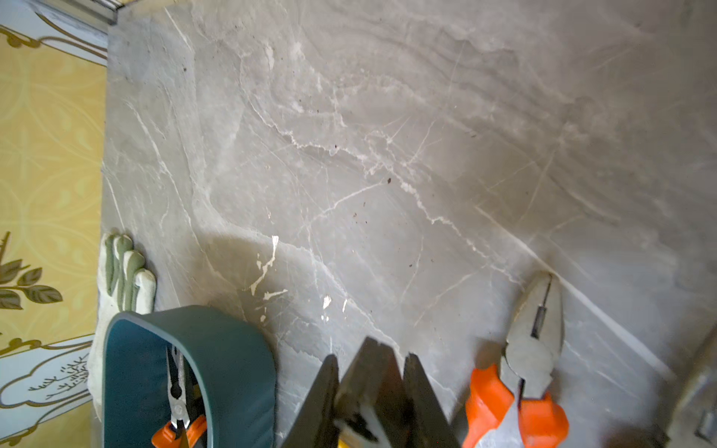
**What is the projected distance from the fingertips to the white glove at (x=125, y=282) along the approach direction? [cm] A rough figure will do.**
around 19 centimeters

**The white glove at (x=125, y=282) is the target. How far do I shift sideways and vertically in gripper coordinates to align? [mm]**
left: 308 millimeters; down: 115 millimeters

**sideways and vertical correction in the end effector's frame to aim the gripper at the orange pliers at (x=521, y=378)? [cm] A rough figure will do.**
right: 8 centimeters; down: 4 centimeters

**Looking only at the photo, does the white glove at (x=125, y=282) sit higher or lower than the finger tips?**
higher

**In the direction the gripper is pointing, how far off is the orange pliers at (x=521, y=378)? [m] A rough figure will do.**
around 0.02 meters

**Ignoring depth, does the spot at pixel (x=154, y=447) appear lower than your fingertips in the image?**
yes

